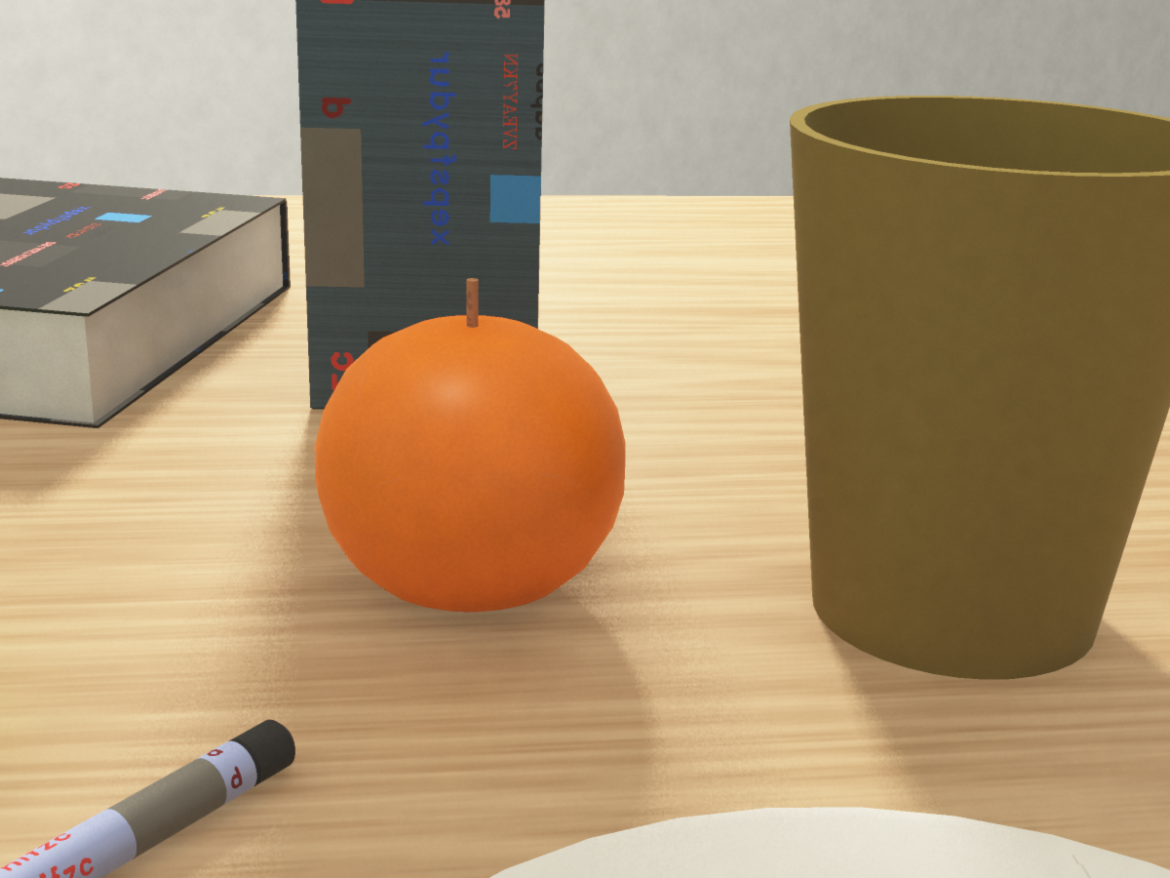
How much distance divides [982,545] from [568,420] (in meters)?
0.087

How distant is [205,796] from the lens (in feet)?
0.875

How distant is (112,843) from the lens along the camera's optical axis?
0.252 meters

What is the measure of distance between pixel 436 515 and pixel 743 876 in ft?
0.350

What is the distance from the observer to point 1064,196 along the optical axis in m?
0.275

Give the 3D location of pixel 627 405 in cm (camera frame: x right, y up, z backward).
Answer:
(1.3, 1.0, -47.5)

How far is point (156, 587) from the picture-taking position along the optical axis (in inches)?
13.87

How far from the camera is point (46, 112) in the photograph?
2853mm

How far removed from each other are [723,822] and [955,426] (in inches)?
3.87

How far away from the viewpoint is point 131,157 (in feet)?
9.755

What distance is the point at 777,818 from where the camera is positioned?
9.55 inches

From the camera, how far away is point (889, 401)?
0.305 m

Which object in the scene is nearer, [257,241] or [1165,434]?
[1165,434]

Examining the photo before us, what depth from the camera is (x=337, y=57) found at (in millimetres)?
426

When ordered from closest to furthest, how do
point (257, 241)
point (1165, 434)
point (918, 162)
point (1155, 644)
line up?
1. point (918, 162)
2. point (1155, 644)
3. point (1165, 434)
4. point (257, 241)

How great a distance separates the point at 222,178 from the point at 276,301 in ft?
8.675

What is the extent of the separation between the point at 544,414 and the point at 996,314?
3.58 inches

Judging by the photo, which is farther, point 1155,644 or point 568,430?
point 1155,644

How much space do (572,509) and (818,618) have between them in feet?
0.217

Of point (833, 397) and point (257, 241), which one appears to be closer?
point (833, 397)

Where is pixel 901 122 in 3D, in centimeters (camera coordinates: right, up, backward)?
(7.2, 7.2, -35.3)

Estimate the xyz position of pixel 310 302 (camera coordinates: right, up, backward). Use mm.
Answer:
(-79, 39, -451)

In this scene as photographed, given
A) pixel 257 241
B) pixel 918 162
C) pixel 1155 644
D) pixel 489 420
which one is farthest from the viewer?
pixel 257 241
